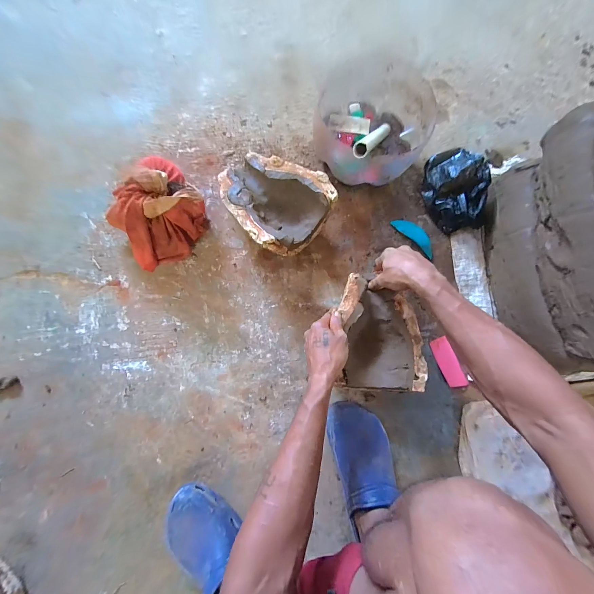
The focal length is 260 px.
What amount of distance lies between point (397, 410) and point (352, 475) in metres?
0.164

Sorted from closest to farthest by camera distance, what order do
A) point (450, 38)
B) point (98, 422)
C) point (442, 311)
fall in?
point (442, 311)
point (98, 422)
point (450, 38)

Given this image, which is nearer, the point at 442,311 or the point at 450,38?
the point at 442,311

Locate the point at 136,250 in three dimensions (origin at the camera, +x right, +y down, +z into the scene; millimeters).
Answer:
(-326, -95, 528)

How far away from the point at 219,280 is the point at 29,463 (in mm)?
500

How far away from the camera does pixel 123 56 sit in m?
0.635

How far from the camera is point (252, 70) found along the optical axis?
655 millimetres

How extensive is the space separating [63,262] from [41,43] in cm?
57.2

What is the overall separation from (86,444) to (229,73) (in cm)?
89.4

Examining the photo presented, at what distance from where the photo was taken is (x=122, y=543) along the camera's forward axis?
18.89 inches

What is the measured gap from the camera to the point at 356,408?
49.2 centimetres

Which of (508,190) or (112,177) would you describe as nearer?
(508,190)

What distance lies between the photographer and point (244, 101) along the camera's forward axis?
0.641 meters

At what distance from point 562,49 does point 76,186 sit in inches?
51.71

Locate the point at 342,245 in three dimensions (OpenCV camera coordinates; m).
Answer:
(0.103, -0.118, 0.593)

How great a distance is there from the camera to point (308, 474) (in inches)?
13.04

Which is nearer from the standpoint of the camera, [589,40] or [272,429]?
[272,429]

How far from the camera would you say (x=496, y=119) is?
0.671 metres

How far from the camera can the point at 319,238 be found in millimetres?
597

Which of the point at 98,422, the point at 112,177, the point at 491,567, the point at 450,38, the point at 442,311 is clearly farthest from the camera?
the point at 450,38

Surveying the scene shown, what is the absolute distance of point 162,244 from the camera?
0.535 m

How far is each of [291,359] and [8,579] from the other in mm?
601

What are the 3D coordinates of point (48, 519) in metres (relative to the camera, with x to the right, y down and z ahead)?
(-0.454, 0.407, 0.475)
